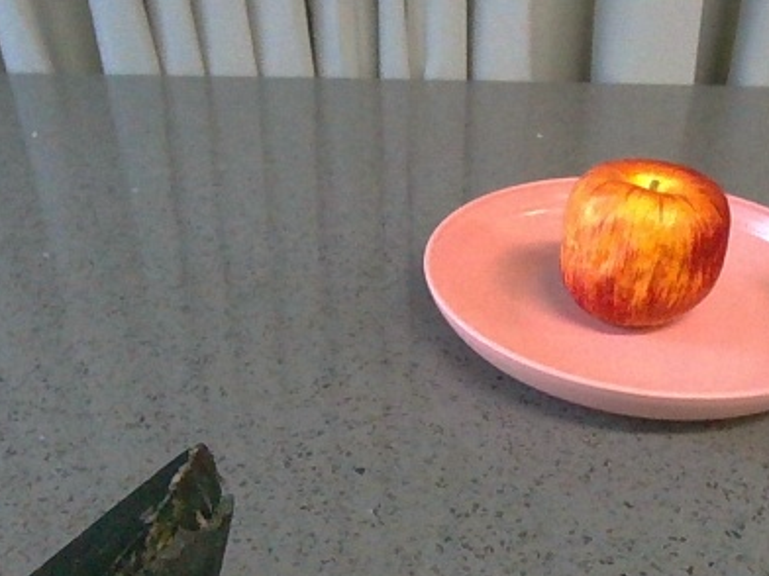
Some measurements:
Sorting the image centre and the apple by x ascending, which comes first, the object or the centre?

the centre

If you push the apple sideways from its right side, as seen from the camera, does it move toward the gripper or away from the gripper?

toward the gripper

